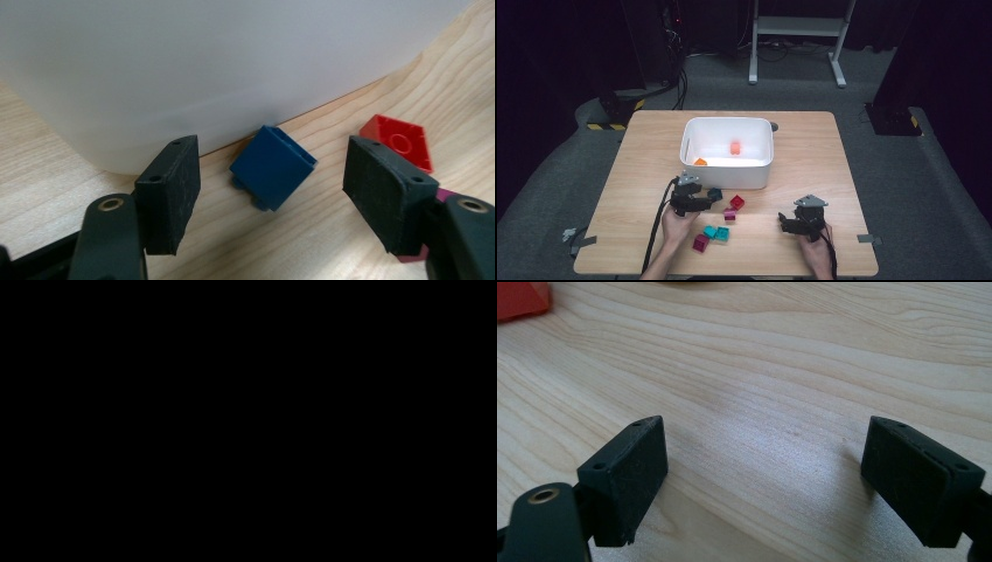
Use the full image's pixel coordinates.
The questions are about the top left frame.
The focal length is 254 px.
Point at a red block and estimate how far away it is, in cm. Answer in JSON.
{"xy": [400, 141], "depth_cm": 14.8}
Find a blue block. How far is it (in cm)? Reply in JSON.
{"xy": [272, 168], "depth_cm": 12.0}
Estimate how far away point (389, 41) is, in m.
0.134
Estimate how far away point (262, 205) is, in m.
0.133
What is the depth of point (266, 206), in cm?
13.2
